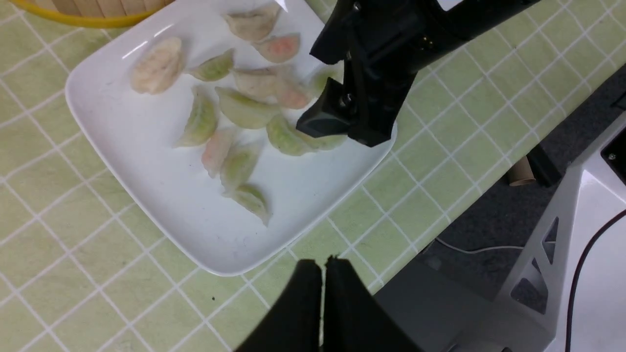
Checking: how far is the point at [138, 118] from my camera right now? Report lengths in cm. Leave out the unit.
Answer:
39.4
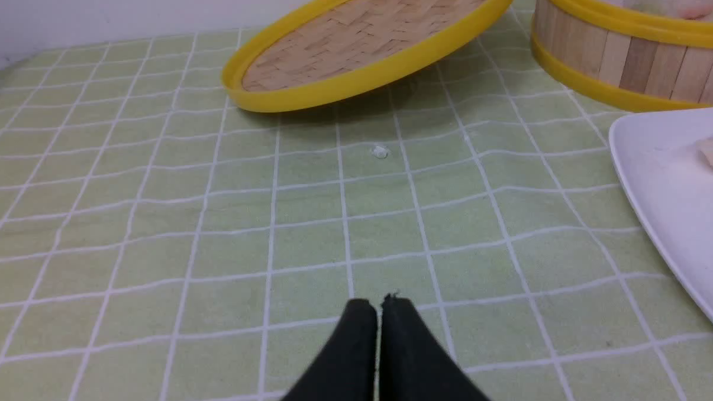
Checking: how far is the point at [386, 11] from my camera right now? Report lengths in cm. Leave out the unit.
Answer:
52.3
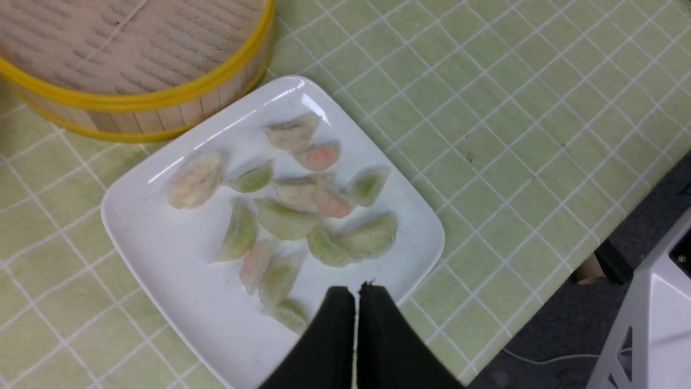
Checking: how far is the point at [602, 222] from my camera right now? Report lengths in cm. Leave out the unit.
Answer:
50.6
